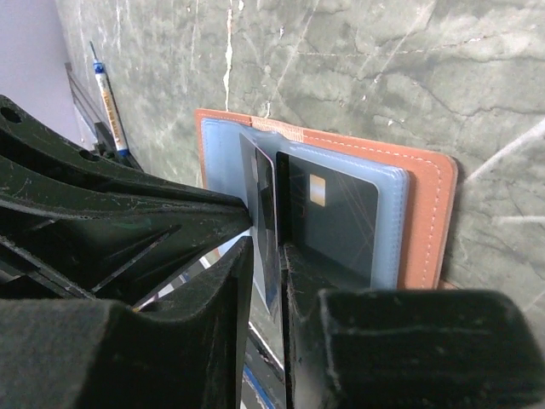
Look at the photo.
Prompt: how about the spot at (x=400, y=53), is it farther than 20 centimetres from the camera
True or false?
Response: False

Prompt: Along the viewing direction, how far away is the spot at (x=41, y=287)? Answer in centimeters. Round it. Write numbers in words.
Response: Fourteen centimetres

Prompt: is the spot at (x=119, y=187) nearer to camera compared to the spot at (x=482, y=321)
True or false?
Response: False

Prompt: Camera distance of the spot at (x=186, y=215)? Answer in centimeters. Round it. Write numbers in words.
Response: Sixteen centimetres

Prompt: The spot at (x=276, y=224) closer than 7 centimetres to the lens? True or false?
Response: False

Prompt: What distance separates the spot at (x=140, y=105) from the camera? Answer in centimeters. Round it. Write numbers in words.
Response: Thirty-one centimetres

